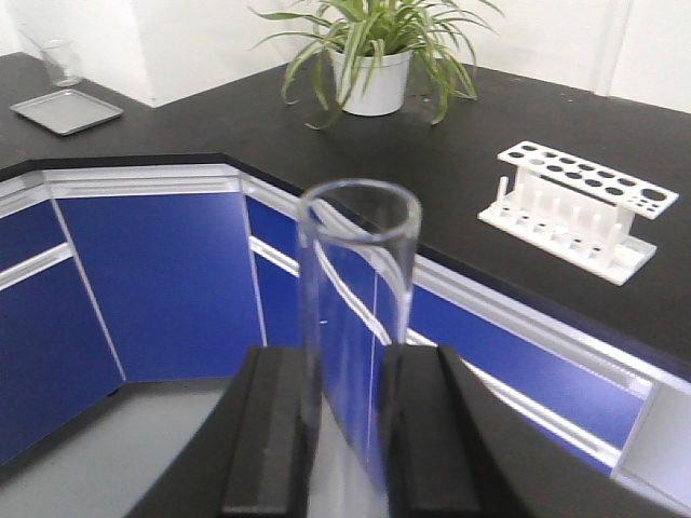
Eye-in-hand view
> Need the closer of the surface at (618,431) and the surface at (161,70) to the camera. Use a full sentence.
Of the surface at (618,431) and the surface at (161,70), the one in front from the camera's view is the surface at (618,431).
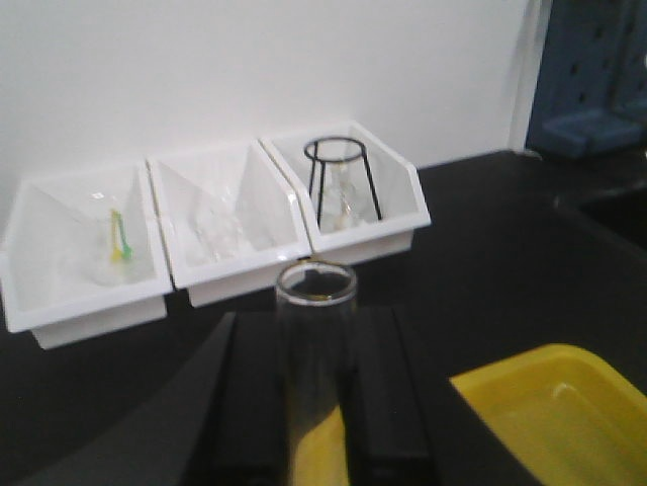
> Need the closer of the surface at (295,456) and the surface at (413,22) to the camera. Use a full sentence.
Of the surface at (295,456) and the surface at (413,22), the one in front from the camera's view is the surface at (295,456).
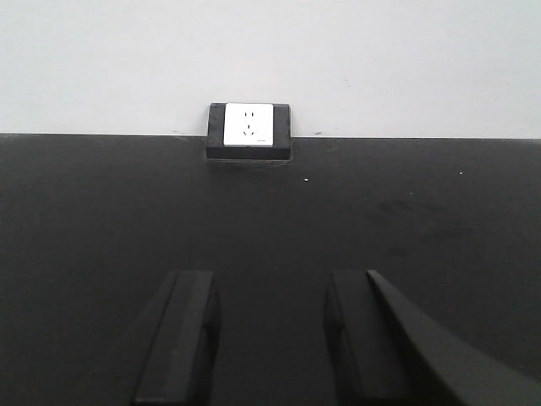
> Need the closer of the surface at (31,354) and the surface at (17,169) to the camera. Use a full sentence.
Of the surface at (31,354) and the surface at (17,169), the one in front from the camera's view is the surface at (31,354).
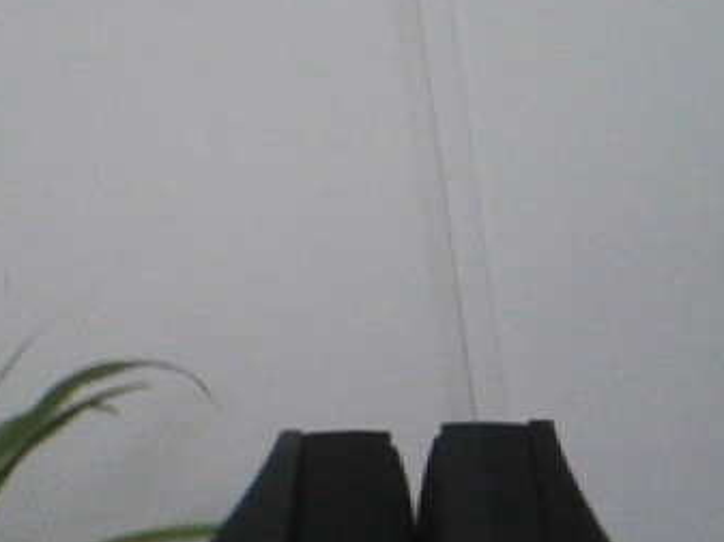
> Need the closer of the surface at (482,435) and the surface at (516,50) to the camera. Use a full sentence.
Of the surface at (482,435) and the surface at (516,50), the one in front from the camera's view is the surface at (482,435).
